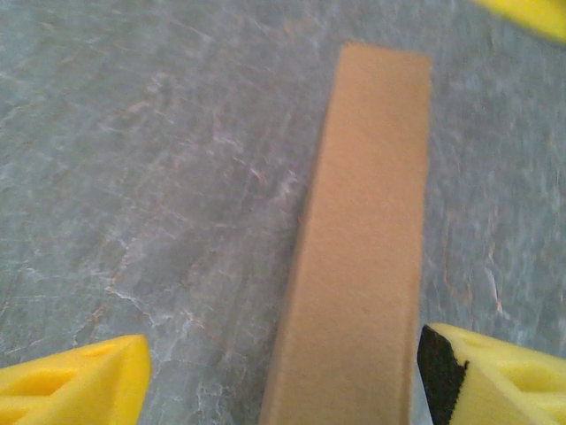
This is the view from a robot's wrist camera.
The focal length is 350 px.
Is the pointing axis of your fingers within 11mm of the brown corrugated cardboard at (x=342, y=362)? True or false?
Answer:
false
